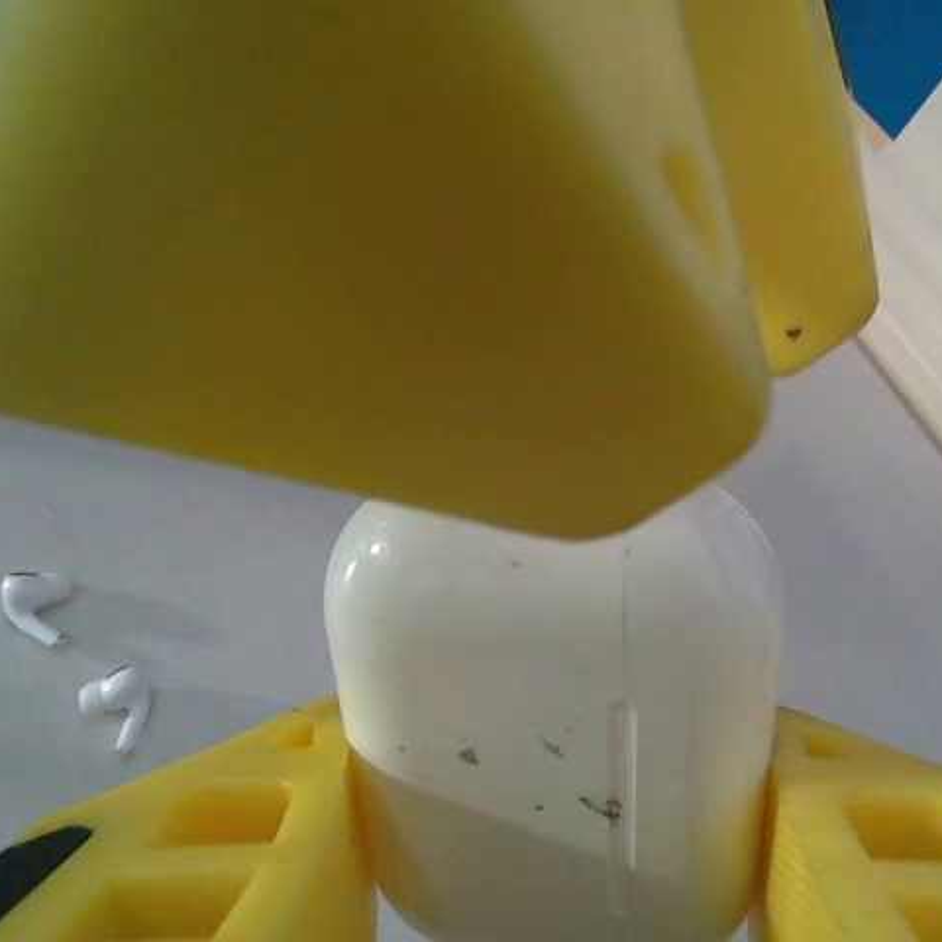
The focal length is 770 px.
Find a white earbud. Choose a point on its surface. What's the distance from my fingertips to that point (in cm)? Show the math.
Where the fingertips would meet: pixel (566, 747), depth ≈ 9.4 cm
White earbud: pixel (24, 589), depth ≈ 29.1 cm
Ahead = object depth − fingertip depth = 29.1 − 9.4 = 19.7 cm
Right of the fingertips ≈ -20.4 cm
Down from the fingertips ≈ 1.2 cm
Straight-line distance = √(ahead² + right² + down²) = √(19.7² + (-20.4)² + 1.2²) = 28.4 cm
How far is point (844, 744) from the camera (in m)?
0.080
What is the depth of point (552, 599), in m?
0.064
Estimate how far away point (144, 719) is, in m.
0.289
